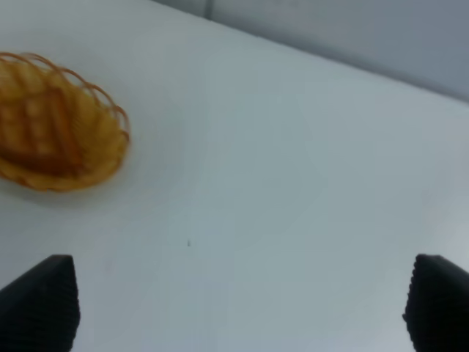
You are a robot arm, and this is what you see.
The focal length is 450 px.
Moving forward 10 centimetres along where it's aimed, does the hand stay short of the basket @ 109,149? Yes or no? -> Yes.
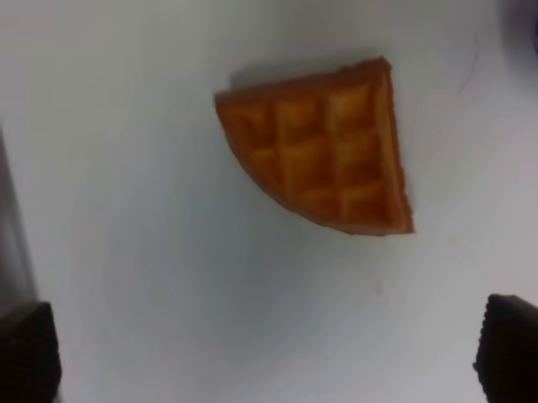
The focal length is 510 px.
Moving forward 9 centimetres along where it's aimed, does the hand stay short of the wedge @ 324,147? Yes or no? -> Yes.
